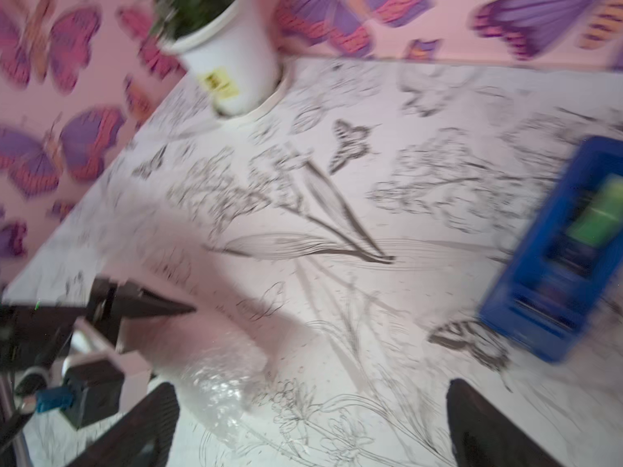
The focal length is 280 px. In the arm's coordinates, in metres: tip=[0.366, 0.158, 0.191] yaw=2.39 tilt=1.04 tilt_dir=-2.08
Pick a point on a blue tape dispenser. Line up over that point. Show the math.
Blue tape dispenser: pixel (544, 294)
Where the gripper would land: (387, 408)
Error right in the picture ≈ 0.124 m
Error up in the picture ≈ 0.065 m
Picture right, in the arm's axes = (cos(yaw), sin(yaw)) = (cos(2.39), sin(2.39)) = (-0.731, 0.683)
Picture up, in the arm's axes = (-sin(yaw), cos(yaw)) = (-0.683, -0.731)
Move = error right × picture right + error up × picture up = 0.124 × (-0.731, 0.683) + 0.065 × (-0.683, -0.731) = (-0.135, 0.037) m
Goal = tip + move = (0.366, 0.158) + (-0.135, 0.037) = (0.231, 0.195) m
Length of the move = √((-0.135)² + 0.037²) = 0.140 m
Lined up to begin with (within 0.02 m)? 0.140 ≥ 0.02, so no
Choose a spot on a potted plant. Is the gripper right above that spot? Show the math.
Potted plant: pixel (211, 33)
Where the gripper would land: (387, 408)
Error right in the picture ≈ -0.164 m
Error up in the picture ≈ 0.414 m
Picture right, in the arm's axes = (cos(yaw), sin(yaw)) = (cos(2.39), sin(2.39)) = (-0.731, 0.683)
Picture up, in the arm's axes = (-sin(yaw), cos(yaw)) = (-0.683, -0.731)
Move = error right × picture right + error up × picture up = -0.164 × (-0.731, 0.683) + 0.414 × (-0.683, -0.731) = (-0.163, -0.415) m
Goal = tip + move = (0.366, 0.158) + (-0.163, -0.415) = (0.203, -0.257) m
Length of the move = √((-0.163)² + (-0.415)²) = 0.446 m
Lined up (within 0.02 m)? 0.446 ≥ 0.02, so no
